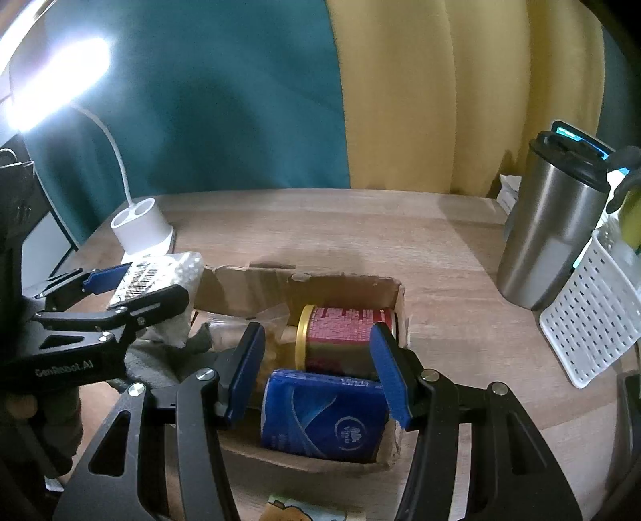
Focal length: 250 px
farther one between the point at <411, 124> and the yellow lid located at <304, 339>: the point at <411, 124>
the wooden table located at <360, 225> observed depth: 32 cm
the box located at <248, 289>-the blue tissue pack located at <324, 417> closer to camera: the blue tissue pack
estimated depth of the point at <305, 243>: 31 cm
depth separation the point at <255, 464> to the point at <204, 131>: 21 cm
